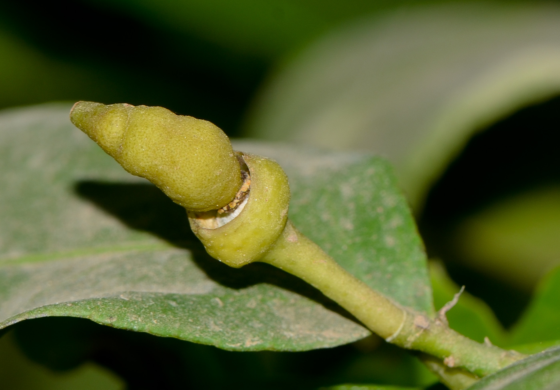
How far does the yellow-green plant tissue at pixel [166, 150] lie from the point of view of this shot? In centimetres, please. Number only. 7.7
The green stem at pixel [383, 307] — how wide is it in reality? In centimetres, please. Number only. 0.3
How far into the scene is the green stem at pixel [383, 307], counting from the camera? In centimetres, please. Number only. 8.6
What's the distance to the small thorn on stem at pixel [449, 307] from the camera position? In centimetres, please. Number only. 8.8
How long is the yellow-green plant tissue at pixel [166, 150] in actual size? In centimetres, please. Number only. 1.5
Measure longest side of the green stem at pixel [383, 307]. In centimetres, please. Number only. 2.3
